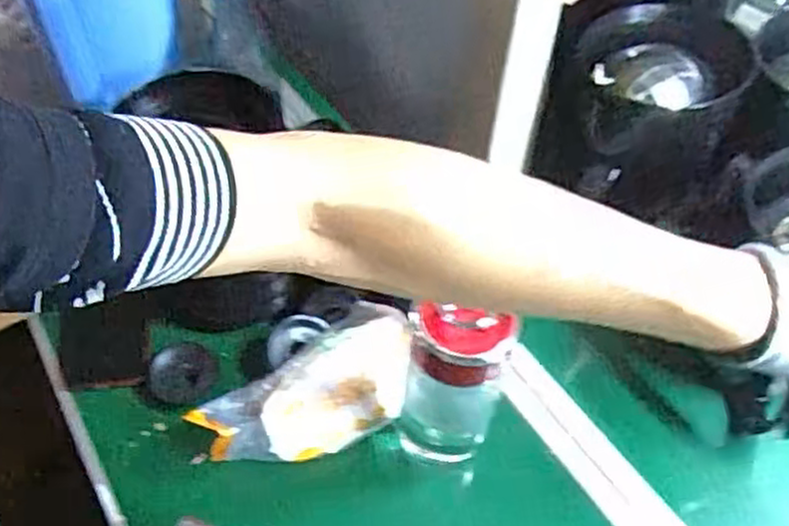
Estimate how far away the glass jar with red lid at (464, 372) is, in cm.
52.9
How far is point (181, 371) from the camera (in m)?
0.640
